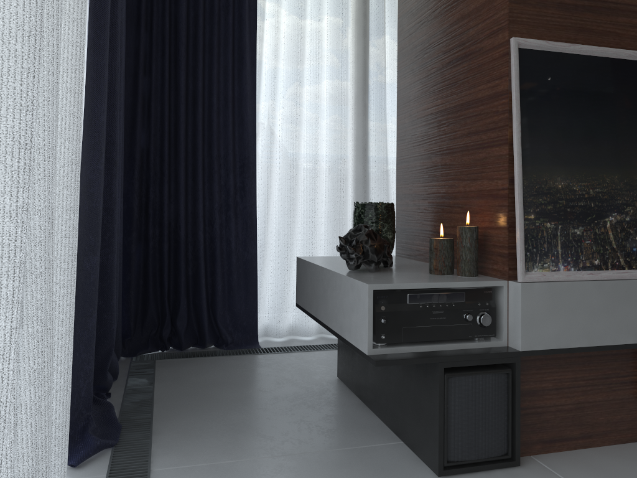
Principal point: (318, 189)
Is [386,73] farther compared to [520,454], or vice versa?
[386,73]

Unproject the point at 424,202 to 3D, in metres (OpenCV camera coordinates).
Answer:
(0.40, 0.05, 2.09)

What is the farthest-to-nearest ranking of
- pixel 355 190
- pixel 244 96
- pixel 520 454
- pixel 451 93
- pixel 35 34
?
pixel 355 190 > pixel 244 96 > pixel 451 93 > pixel 520 454 > pixel 35 34

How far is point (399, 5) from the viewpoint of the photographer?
2355 millimetres

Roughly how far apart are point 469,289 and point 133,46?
2001mm

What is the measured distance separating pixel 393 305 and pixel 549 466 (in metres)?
0.63

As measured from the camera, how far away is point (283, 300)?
2.90 metres

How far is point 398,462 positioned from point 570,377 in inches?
22.4

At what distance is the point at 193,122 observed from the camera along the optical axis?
9.08 ft

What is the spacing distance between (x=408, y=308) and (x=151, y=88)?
1.77 m

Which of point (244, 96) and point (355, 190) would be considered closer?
point (244, 96)

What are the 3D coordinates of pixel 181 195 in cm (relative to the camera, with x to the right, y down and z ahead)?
(-66, 3, 266)

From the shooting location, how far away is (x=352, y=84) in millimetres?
3109

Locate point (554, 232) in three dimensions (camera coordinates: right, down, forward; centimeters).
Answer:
(68, 12, 158)

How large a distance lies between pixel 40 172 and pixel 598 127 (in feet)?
4.94

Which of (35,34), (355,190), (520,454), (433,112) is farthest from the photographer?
(355,190)

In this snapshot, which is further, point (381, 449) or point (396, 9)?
point (396, 9)

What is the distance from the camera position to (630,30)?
172 centimetres

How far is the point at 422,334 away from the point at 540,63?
859 mm

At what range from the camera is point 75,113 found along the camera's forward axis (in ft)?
4.17

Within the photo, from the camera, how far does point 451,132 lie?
1.90 metres

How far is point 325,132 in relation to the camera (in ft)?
10.0

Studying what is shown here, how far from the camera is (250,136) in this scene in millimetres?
2809
